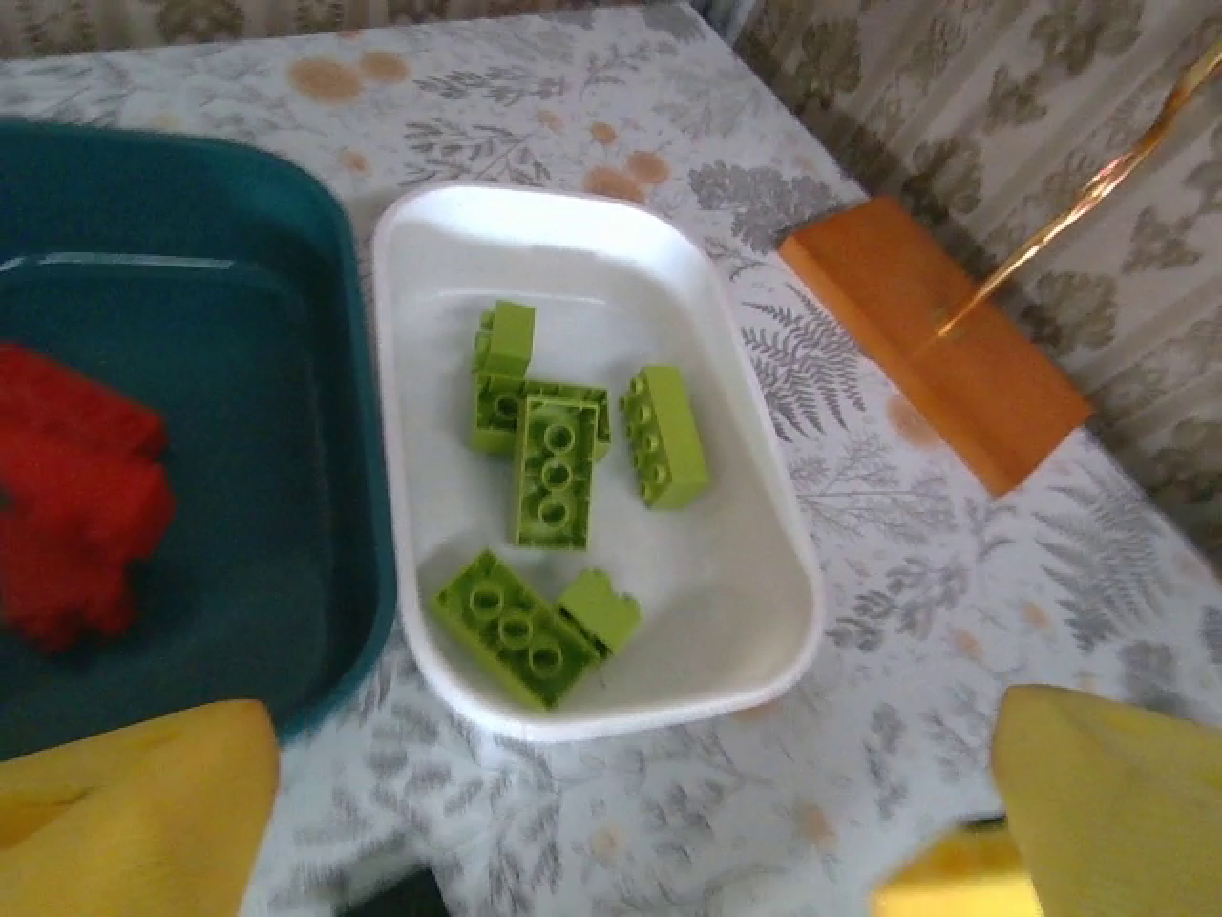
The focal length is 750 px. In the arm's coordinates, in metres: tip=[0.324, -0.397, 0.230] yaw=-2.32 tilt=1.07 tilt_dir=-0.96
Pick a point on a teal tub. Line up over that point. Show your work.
Teal tub: at (230, 478)
Going straight down, the gripper lands at: (429, 861)
Error right in the picture ≈ -0.096 m
Error up in the picture ≈ 0.136 m
Picture right, in the arm's axes = (cos(yaw), sin(yaw)) = (cos(-2.32), sin(-2.32)) = (-0.681, -0.732)
Picture up, in the arm's axes = (-sin(yaw), cos(yaw)) = (0.732, -0.681)
Move = error right × picture right + error up × picture up = -0.096 × (-0.681, -0.732) + 0.136 × (0.732, -0.681) = (0.165, -0.022) m
New position = tip + move = (0.324, -0.397) + (0.165, -0.022) = (0.489, -0.419) m
Distance to move = √(0.165² + (-0.022)²) = 0.166 m
Lined up before moving (within 0.02 m)? 0.166 ≥ 0.02, so no
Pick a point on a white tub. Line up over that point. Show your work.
White tub: at (736, 554)
Going straight down, the gripper lands at: (429, 861)
Error right in the picture ≈ 0.122 m
Error up in the picture ≈ 0.129 m
Picture right, in the arm's axes = (cos(yaw), sin(yaw)) = (cos(-2.32), sin(-2.32)) = (-0.681, -0.732)
Picture up, in the arm's axes = (-sin(yaw), cos(yaw)) = (0.732, -0.681)
Move = error right × picture right + error up × picture up = 0.122 × (-0.681, -0.732) + 0.129 × (0.732, -0.681) = (0.011, -0.177) m
New position = tip + move = (0.324, -0.397) + (0.011, -0.177) = (0.335, -0.574) m
Distance to move = √(0.011² + (-0.177)²) = 0.177 m
Lined up before moving (within 0.02 m)? 0.177 ≥ 0.02, so no
